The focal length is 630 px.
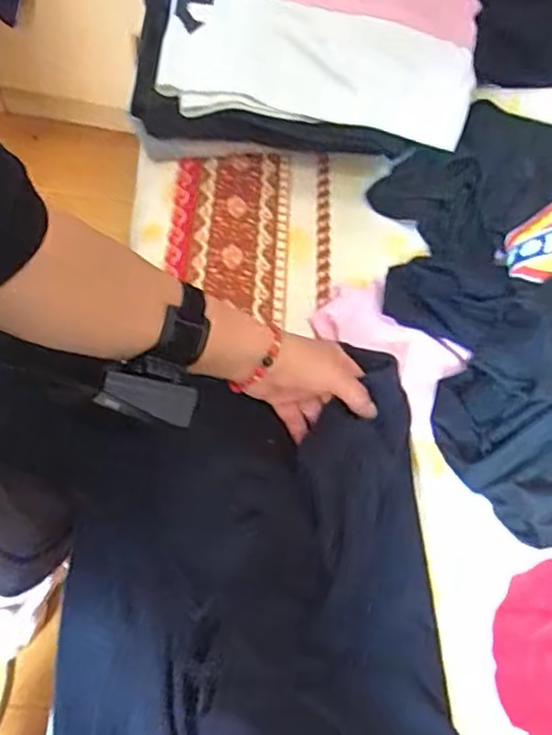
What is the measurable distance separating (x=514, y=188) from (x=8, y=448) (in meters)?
0.57

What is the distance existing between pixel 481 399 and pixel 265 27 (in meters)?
0.42

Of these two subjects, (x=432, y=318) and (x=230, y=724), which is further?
(x=432, y=318)

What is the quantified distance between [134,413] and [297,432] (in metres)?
0.16

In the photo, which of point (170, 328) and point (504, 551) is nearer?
point (170, 328)

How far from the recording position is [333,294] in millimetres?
615

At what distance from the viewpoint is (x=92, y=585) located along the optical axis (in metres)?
0.48

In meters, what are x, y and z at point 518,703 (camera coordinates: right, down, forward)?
(0.179, 0.248, 0.475)

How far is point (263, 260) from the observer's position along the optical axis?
2.079 ft

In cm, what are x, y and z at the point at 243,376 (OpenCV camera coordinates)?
(-2.5, 0.7, 49.3)

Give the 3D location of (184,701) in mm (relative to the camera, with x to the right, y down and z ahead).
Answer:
(-63, 226, 429)

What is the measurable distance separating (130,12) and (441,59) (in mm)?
667

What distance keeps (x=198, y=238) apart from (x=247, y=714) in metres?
0.43

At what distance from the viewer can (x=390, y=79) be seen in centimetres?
63.8

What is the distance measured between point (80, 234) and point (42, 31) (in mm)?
1019

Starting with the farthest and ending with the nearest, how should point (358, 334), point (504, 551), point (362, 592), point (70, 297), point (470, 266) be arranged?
1. point (470, 266)
2. point (358, 334)
3. point (504, 551)
4. point (362, 592)
5. point (70, 297)

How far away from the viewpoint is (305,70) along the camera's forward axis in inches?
25.51

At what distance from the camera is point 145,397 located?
1.480 feet

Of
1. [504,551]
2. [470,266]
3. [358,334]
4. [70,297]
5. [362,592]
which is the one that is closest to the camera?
[70,297]

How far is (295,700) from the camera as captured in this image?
0.43m

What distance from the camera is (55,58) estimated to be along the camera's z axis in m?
1.23

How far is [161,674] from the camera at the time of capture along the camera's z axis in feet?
1.45
